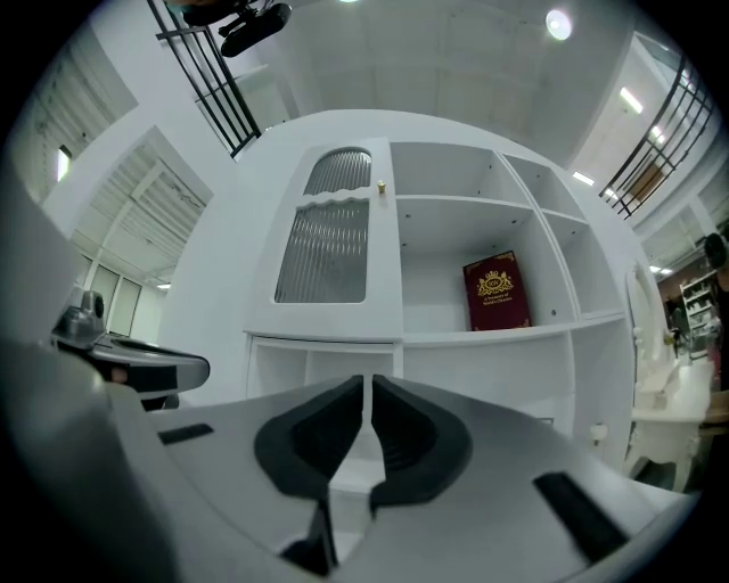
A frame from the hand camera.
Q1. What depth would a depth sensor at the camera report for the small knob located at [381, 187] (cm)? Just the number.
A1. 35.5

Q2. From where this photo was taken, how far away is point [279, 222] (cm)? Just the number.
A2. 37.7

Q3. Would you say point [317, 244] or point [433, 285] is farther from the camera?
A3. point [433, 285]

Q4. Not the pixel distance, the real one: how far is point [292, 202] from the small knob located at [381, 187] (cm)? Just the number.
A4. 23.1

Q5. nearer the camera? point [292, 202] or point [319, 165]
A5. point [292, 202]

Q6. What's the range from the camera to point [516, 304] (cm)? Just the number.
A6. 35.8

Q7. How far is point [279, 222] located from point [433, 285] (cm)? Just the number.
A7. 49.0

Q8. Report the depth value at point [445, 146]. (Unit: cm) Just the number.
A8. 47.7

